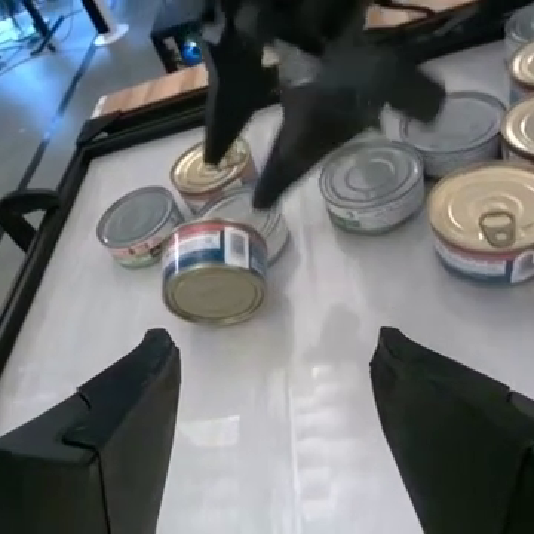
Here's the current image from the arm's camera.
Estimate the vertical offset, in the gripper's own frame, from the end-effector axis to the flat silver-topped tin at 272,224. Move the gripper 5.1 cm down.
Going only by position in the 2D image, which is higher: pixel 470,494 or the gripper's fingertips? The gripper's fingertips are higher in the 2D image.
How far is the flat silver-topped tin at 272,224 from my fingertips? 32.3 cm from the fingertips.
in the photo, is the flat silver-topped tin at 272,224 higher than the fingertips Yes.
